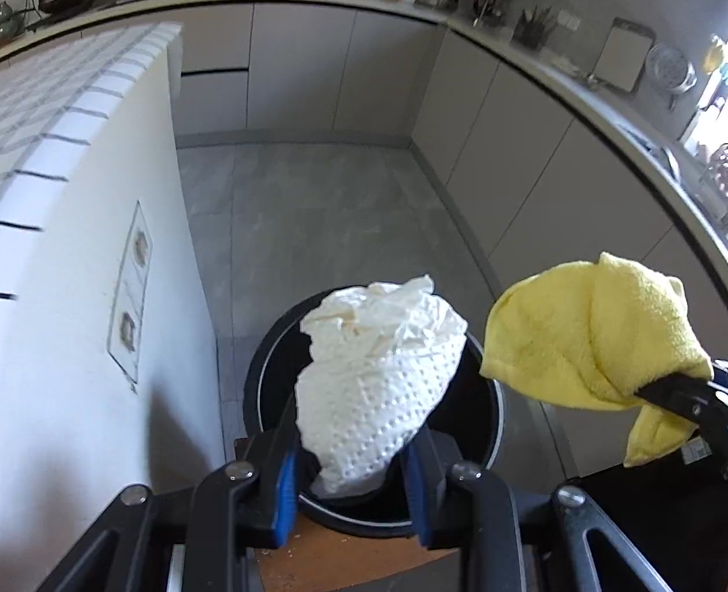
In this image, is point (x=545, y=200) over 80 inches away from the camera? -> No.
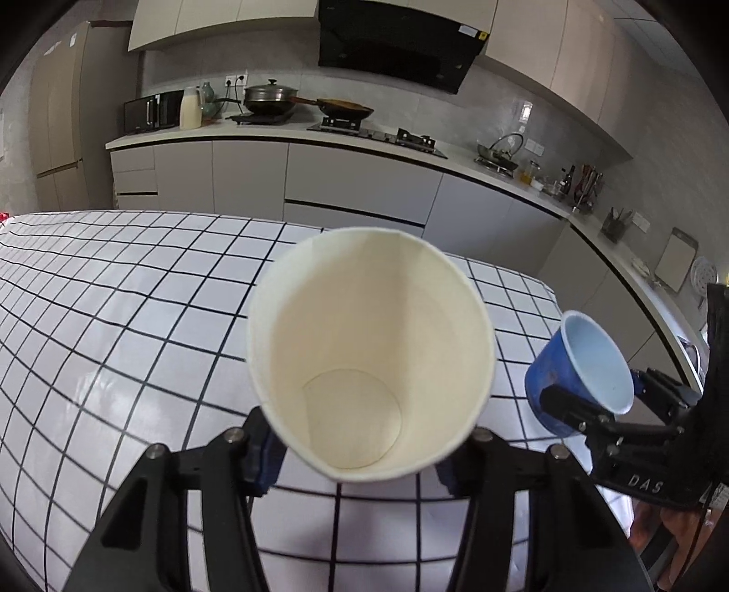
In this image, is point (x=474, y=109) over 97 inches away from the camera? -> No.
